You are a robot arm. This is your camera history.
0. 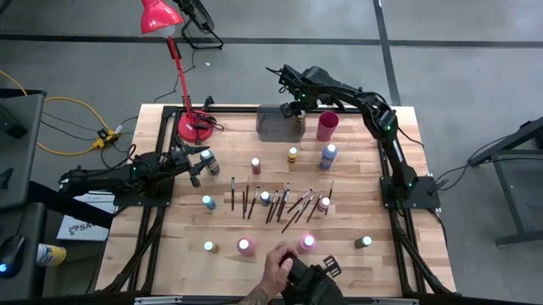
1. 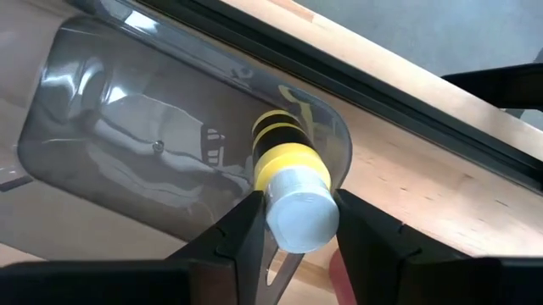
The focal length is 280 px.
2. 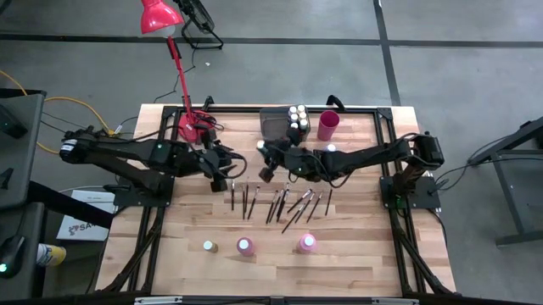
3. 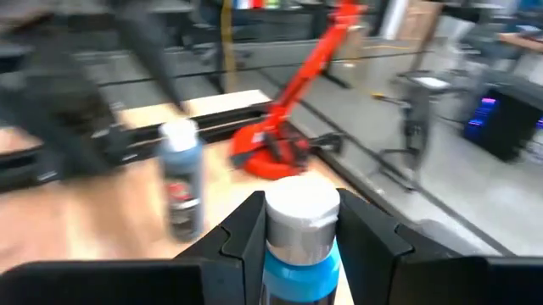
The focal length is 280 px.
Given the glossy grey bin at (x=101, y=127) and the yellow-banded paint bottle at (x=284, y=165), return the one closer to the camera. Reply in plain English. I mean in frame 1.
The yellow-banded paint bottle is the nearer one.

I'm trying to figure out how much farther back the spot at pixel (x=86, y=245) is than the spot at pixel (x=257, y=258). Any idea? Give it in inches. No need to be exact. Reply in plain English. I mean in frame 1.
Around 5 inches, I think.

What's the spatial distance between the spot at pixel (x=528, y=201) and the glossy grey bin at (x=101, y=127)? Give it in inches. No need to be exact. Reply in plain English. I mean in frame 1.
13 inches or so.

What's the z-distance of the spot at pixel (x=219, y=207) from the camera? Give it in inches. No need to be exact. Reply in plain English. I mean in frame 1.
Close to 8 inches.

